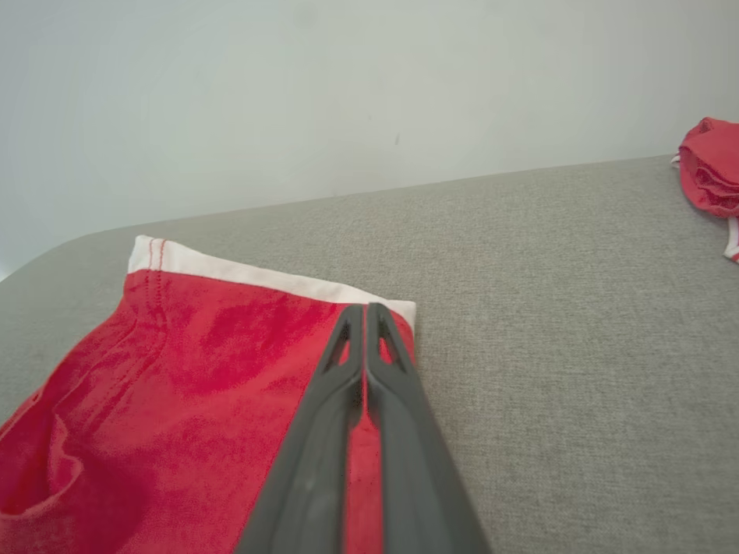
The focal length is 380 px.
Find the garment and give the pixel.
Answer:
(175, 386)

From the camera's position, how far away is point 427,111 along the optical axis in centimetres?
52.6

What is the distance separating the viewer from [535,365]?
0.589ft

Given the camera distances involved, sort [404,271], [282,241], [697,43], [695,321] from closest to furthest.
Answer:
1. [695,321]
2. [404,271]
3. [282,241]
4. [697,43]

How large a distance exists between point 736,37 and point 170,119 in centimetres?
75.4

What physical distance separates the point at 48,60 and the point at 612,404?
0.86 metres

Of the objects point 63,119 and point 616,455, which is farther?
point 63,119

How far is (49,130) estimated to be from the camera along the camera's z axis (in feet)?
2.25

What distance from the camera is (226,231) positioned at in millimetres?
409

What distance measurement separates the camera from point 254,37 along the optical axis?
0.53 meters

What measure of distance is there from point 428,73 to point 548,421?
0.47 meters

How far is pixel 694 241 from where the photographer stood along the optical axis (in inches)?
8.76

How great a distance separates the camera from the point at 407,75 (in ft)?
1.67

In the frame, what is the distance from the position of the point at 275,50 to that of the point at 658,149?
0.52 m

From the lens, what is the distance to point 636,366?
0.17 m

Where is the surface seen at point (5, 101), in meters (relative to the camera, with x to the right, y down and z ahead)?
(-0.641, -0.310, 0.671)

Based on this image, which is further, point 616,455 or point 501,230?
point 501,230

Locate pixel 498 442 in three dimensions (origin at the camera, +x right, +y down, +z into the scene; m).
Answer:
(0.056, 0.071, 0.156)
